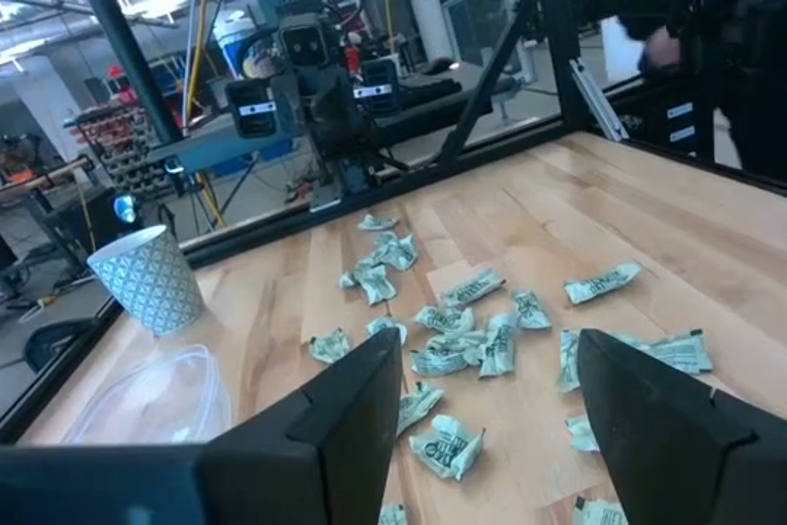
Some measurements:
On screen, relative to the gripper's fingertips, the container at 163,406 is lower.
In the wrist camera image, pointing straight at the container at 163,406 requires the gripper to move down.
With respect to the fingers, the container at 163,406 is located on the left.
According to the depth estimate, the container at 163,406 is 0.32 m from the camera.
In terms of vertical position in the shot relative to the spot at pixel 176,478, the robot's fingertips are further up.
